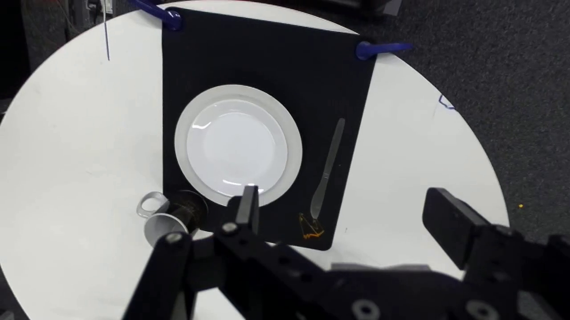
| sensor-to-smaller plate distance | 23.0 inches. |
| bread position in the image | Not in frame. |
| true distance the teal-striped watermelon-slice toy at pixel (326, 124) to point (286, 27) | Not in view. |
